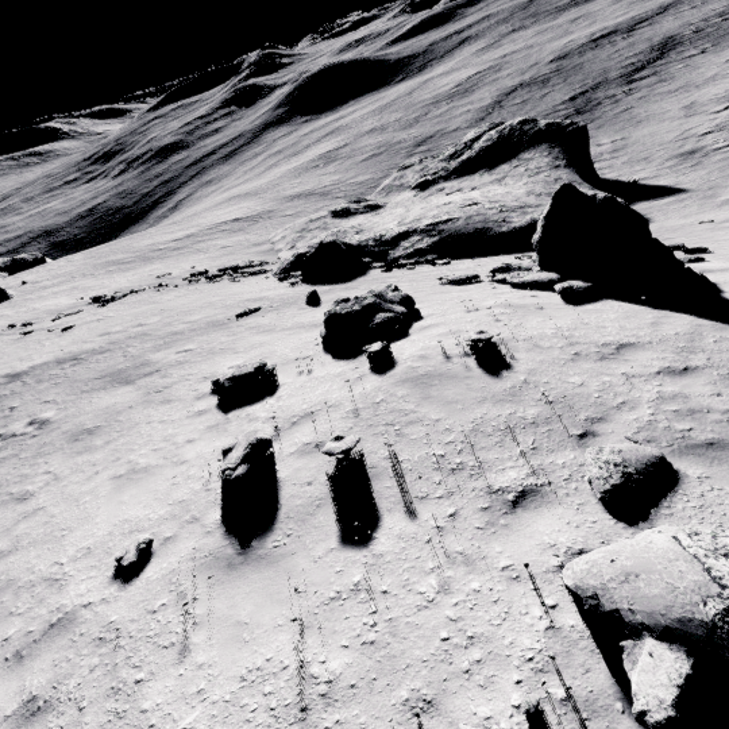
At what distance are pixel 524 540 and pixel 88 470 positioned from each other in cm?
906

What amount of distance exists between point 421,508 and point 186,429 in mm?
6048

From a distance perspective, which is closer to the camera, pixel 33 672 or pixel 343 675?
pixel 343 675

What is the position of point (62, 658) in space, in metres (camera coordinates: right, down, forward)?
(-3.36, 3.27, 4.84)

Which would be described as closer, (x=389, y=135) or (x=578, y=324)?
(x=578, y=324)

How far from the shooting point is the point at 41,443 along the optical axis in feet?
37.5

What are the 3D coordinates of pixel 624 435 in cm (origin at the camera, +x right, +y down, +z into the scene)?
(332, 90, 544)

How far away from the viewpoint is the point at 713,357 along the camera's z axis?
6.92m

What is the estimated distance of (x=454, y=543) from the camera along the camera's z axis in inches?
180

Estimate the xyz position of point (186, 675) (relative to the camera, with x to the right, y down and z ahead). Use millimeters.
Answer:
(-1654, 2904, 4028)

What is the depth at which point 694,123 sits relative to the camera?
36.7 metres

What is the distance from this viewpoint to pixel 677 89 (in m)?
43.6

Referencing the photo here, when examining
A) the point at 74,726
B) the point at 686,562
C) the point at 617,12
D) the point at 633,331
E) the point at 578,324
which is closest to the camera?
the point at 686,562

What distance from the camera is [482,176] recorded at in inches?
1371

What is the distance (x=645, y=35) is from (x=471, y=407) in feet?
262

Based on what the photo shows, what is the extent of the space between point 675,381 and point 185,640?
725 centimetres

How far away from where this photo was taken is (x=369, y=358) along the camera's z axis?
905cm

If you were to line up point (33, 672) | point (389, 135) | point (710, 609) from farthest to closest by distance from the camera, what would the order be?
point (389, 135) → point (33, 672) → point (710, 609)

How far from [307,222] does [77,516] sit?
109 feet

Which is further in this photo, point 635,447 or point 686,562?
point 635,447

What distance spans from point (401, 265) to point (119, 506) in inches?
683

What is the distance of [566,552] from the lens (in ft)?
13.3

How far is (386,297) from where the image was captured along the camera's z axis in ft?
37.4
